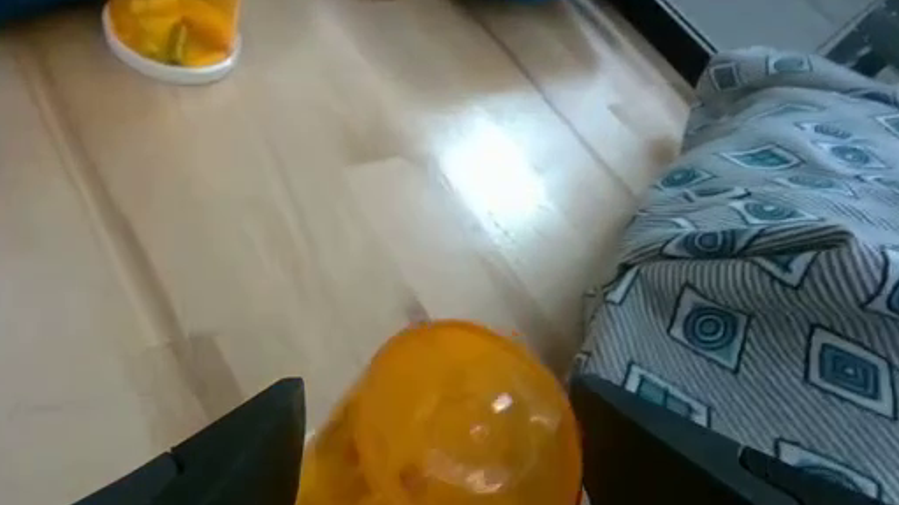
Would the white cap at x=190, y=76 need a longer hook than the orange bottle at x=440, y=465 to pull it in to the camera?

yes

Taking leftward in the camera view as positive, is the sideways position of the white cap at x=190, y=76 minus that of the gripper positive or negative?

positive

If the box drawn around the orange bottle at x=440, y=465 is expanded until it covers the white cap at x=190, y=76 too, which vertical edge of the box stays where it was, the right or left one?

right

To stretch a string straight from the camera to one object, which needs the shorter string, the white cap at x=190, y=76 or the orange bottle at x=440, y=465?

the orange bottle

